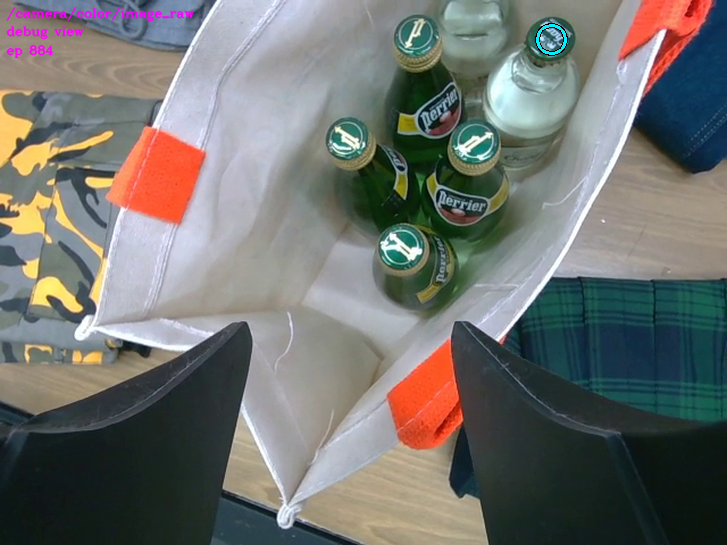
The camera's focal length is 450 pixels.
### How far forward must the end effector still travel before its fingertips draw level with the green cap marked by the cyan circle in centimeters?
approximately 18.4 cm

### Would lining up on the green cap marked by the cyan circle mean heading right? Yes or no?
yes

